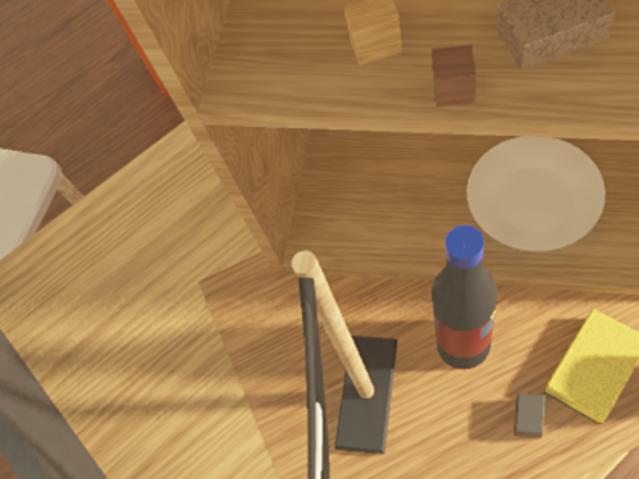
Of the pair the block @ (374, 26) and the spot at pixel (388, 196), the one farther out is the spot at pixel (388, 196).
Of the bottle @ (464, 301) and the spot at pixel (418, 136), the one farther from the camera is the spot at pixel (418, 136).
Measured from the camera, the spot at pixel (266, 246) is 738 millimetres away.
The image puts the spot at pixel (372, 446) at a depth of 650 millimetres.
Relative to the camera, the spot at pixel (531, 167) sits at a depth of 771 millimetres.
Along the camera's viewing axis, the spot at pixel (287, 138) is 777 millimetres out.
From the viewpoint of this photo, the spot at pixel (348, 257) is 766 millimetres away.
